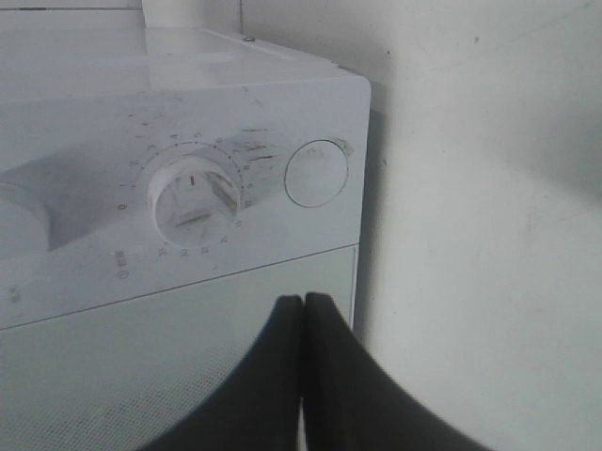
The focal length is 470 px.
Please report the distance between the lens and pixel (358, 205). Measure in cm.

Estimated at 25.1cm.

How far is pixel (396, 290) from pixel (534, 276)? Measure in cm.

Just about 9.5cm.

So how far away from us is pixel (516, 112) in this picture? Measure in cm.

Around 17.7cm.

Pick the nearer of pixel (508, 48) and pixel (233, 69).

Pixel (508, 48), I think.

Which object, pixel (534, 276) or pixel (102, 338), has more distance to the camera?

It's pixel (102, 338).

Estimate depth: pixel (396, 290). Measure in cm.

26.6cm.

